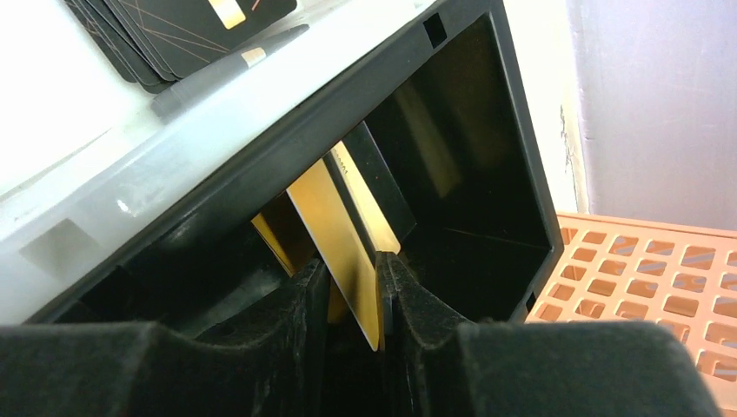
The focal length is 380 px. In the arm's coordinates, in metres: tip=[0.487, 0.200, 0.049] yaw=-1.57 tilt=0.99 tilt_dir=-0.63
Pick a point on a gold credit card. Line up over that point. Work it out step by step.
Gold credit card: at (339, 255)
Going straight down, the gripper lands at: (354, 257)
Offset right in the image ~ -0.009 m
Offset up in the image ~ 0.002 m
Image right, in the arm's axes = (cos(yaw), sin(yaw)) = (cos(-1.57), sin(-1.57)) = (0.001, -1.000)
Image up, in the arm's axes = (-sin(yaw), cos(yaw)) = (1.000, 0.001)
Move = offset right * image right + offset up * image up = -0.009 * (0.001, -1.000) + 0.002 * (1.000, 0.001) = (0.002, 0.009) m
Goal = tip + move = (0.487, 0.200) + (0.002, 0.009) = (0.489, 0.209) m
Length of the move = sqrt(0.002**2 + 0.009**2) = 0.009 m
Lined up before moving (within 0.02 m)? 0.009 < 0.02, so yes
